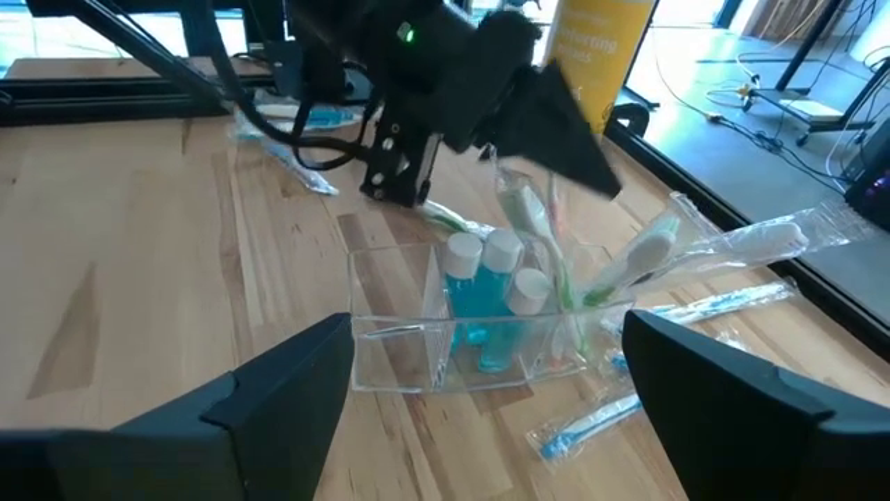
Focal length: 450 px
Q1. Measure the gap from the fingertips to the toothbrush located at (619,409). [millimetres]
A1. 235

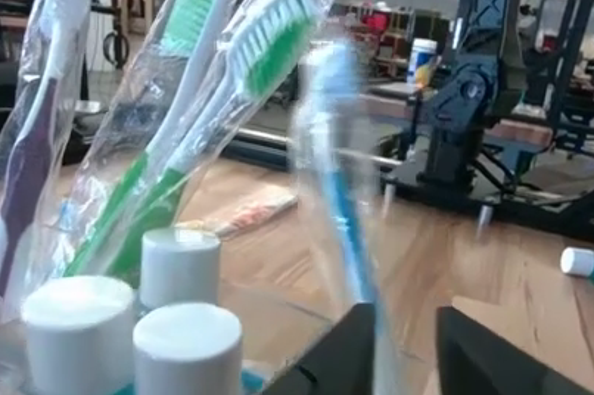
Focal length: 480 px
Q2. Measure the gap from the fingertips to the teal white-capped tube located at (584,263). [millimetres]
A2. 353

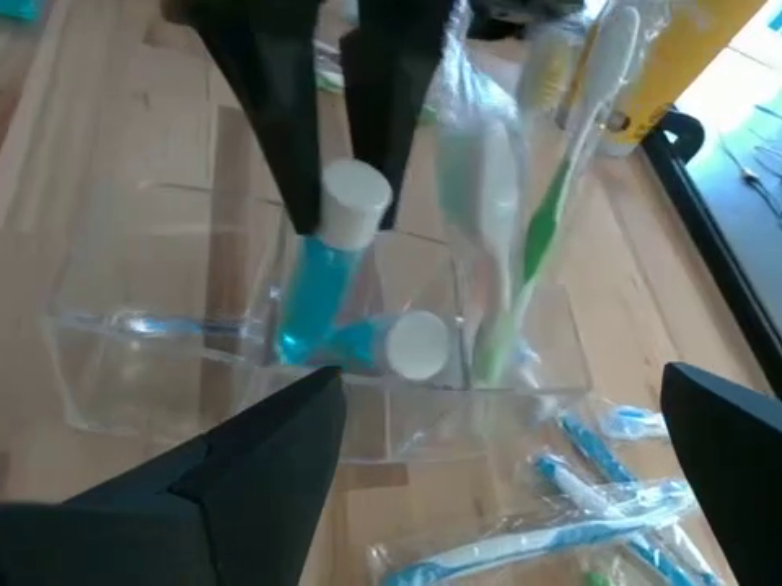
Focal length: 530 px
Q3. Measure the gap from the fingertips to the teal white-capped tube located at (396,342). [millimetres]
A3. 59

